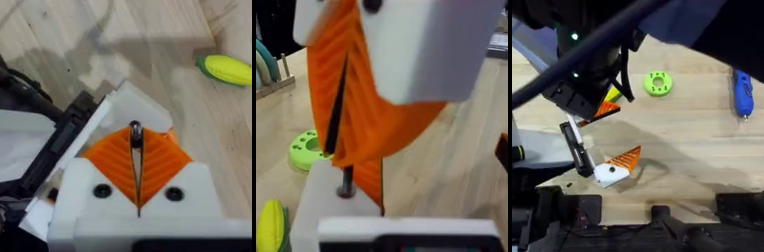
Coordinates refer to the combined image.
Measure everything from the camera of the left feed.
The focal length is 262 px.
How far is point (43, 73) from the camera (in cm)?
39.1
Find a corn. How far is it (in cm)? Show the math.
Pixel: (227, 69)
Edges: (223, 81), (231, 57)
Size in the image = √((231 - 223)² + (81 - 57)²) = 25 px
Physical size ≈ 3.4 cm
Depth = focal length · physical size / size in the image = 262 · 3.4 / 25 = 35.6 cm
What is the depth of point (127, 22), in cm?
37.0
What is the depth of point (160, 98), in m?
0.398
